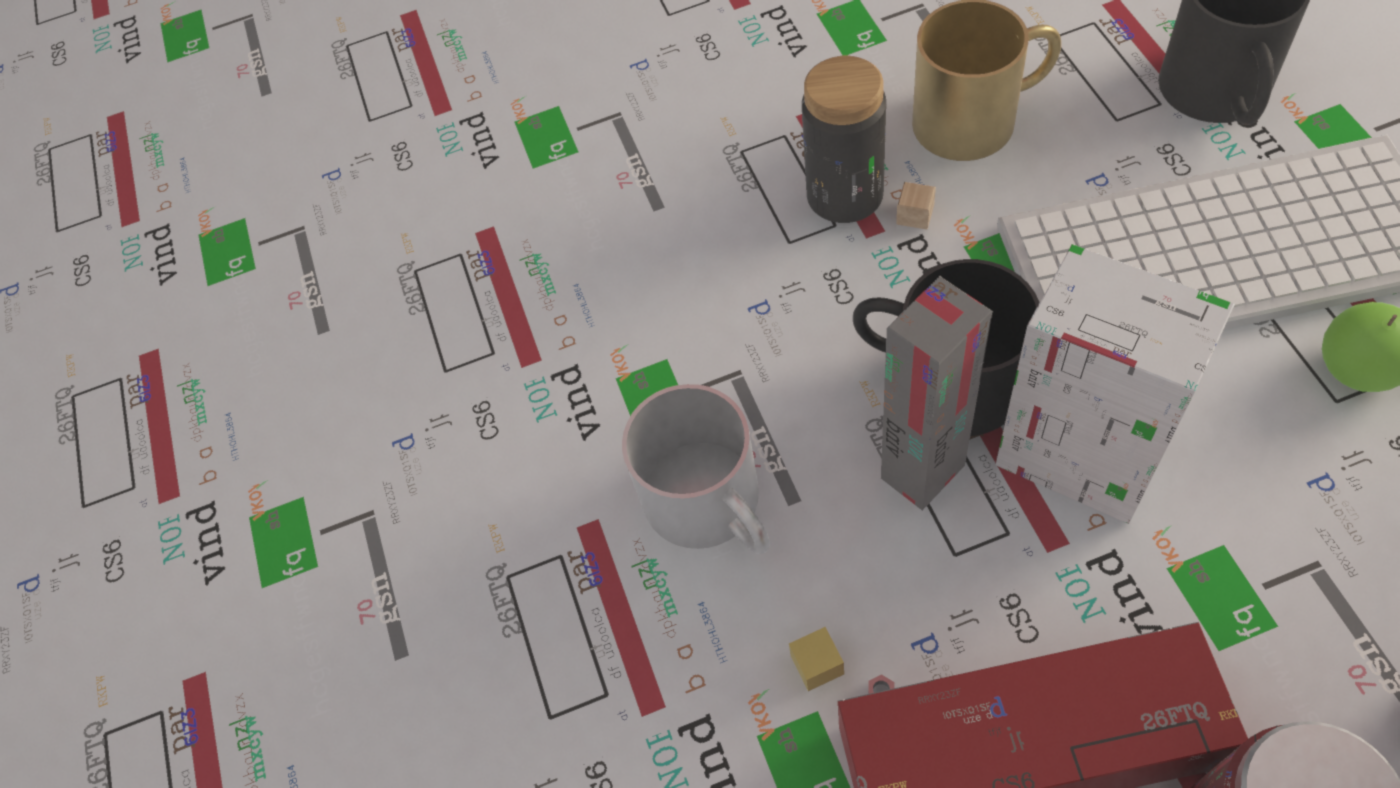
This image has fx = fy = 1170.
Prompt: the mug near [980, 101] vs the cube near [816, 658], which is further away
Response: The mug sits farther back.

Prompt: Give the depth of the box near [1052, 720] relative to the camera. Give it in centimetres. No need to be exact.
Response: The box near [1052, 720] sits about 65 centimetres away.

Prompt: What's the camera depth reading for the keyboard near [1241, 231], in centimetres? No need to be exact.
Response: It's 85 centimetres away.

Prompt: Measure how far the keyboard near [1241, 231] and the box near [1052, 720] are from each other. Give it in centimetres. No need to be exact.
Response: About 41 centimetres apart.

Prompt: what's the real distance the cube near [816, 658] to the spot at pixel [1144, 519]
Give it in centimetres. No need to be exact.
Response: Approximately 24 centimetres.

